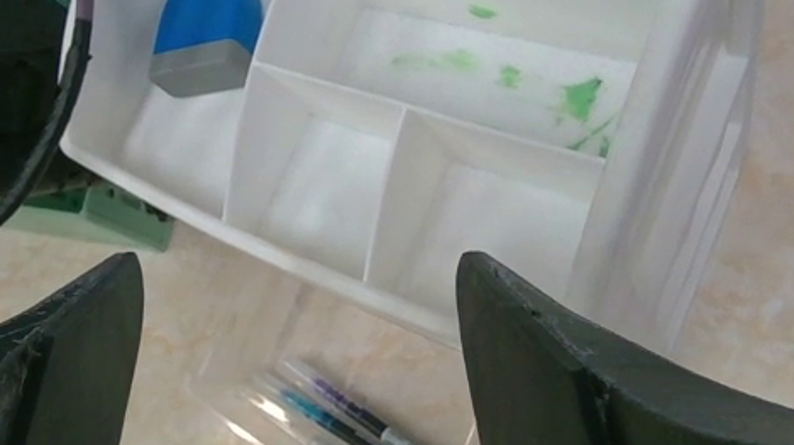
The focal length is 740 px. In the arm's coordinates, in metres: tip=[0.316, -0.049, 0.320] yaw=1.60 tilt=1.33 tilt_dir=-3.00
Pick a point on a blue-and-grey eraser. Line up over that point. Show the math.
Blue-and-grey eraser: pixel (210, 19)
Spot straight below the gripper: (426, 343)
Gap right in the image ≈ -0.084 m
Gap up in the image ≈ 0.142 m
Image right, in the arm's axes = (cos(yaw), sin(yaw)) = (cos(1.60), sin(1.60)) = (-0.029, 1.000)
Image up, in the arm's axes = (-sin(yaw), cos(yaw)) = (-1.000, -0.029)
Move = gap right × image right + gap up × image up = -0.084 × (-0.029, 1.000) + 0.142 × (-1.000, -0.029) = (-0.140, -0.088) m
Goal = tip + move = (0.316, -0.049) + (-0.140, -0.088) = (0.176, -0.137) m
Distance to move = √((-0.140)² + (-0.088)²) = 0.165 m
Lined up before moving (within 0.02 m)? 0.165 ≥ 0.02, so no
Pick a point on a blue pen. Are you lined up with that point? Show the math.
Blue pen: pixel (300, 403)
Spot straight below the gripper: (426, 343)
Gap right in the image ≈ -0.154 m
Gap up in the image ≈ 0.016 m (as if seen from straight overhead; perspective puts the point's pixel below the landing spot)
Image right, in the arm's axes = (cos(yaw), sin(yaw)) = (cos(1.60), sin(1.60)) = (-0.029, 1.000)
Image up, in the arm's axes = (-sin(yaw), cos(yaw)) = (-1.000, -0.029)
Move = gap right × image right + gap up × image up = -0.154 × (-0.029, 1.000) + 0.016 × (-1.000, -0.029) = (-0.012, -0.154) m
Goal = tip + move = (0.316, -0.049) + (-0.012, -0.154) = (0.304, -0.203) m
Distance to move = √((-0.012)² + (-0.154)²) = 0.154 m
Lined up (within 0.02 m)? 0.154 ≥ 0.02, so no
